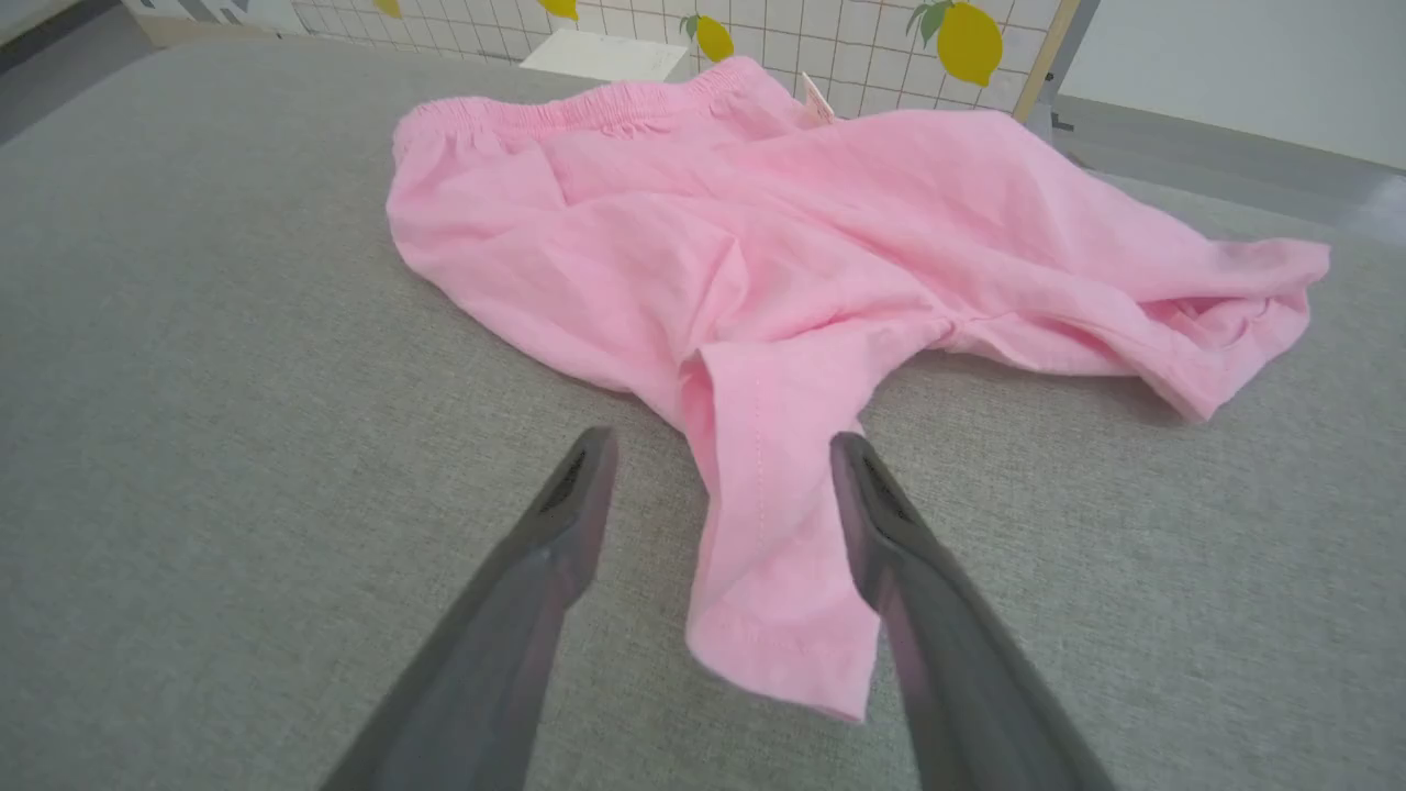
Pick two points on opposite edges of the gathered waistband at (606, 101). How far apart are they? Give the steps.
Actual size ≈ 18.0 cm
Endpoints: (396, 132), (768, 78)
Size in pixels = √((768 − 396)² + (132 − 78)²) = 376 px
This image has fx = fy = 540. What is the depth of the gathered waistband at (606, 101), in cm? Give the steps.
Depth = focal length × actual size ÷ size in pixels = 540 × 18.0 ÷ 376 = 25.9 cm
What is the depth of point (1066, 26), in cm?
61.3
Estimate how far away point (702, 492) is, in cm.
18.2
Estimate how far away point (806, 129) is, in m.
0.25
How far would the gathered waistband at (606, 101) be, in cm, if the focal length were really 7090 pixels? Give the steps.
Depth = focal length × actual size ÷ size in pixels = 7090 × 18.0 ÷ 376 = 339.4 cm
